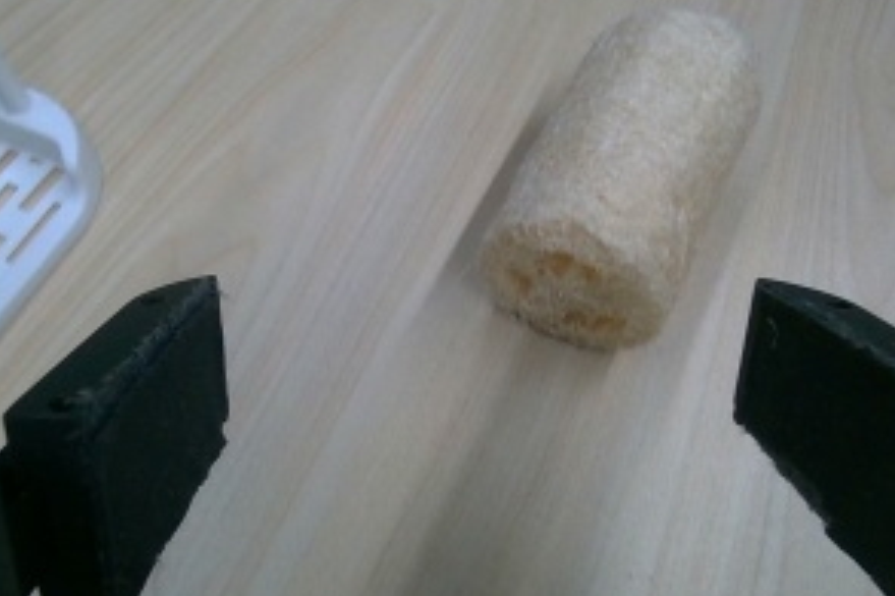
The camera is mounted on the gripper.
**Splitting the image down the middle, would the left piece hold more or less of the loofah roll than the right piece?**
less

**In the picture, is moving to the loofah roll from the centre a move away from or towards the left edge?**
away from

